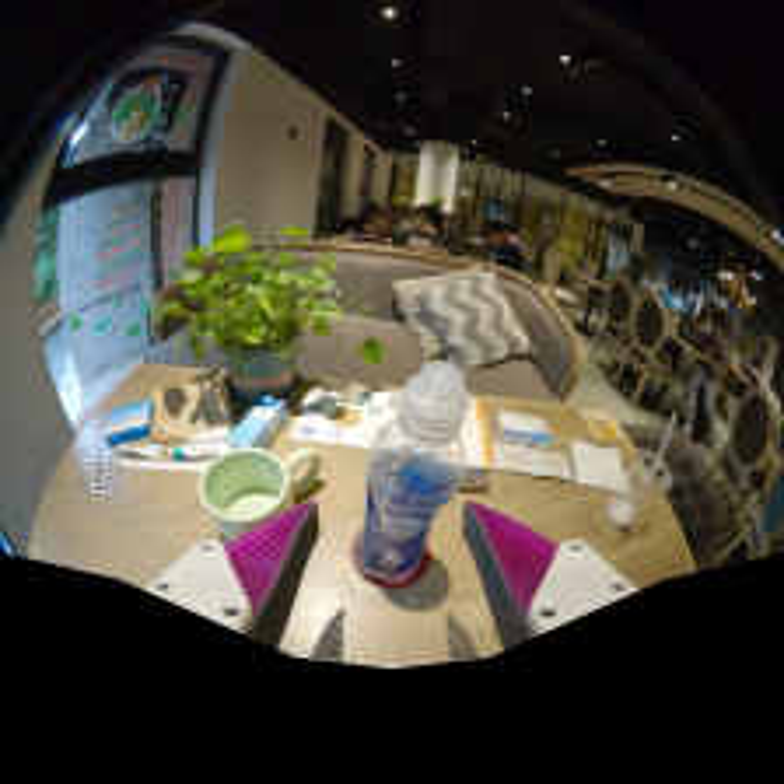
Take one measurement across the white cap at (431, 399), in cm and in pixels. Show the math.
True size ≈ 3.6 cm
Endpoints: (404, 399), (467, 399)
Size in pixels = 467 − 404 = 63 px
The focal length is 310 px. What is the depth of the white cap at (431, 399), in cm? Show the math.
Distance = focal length × true size / size in pixels = 310 × 3.6 / 63 = 17.7 cm
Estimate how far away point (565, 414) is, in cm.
59.1
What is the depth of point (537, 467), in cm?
44.8
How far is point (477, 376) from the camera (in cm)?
112.0
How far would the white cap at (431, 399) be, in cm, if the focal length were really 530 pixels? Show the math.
Distance = focal length × true size / size in pixels = 530 × 3.6 / 63 = 30.3 cm
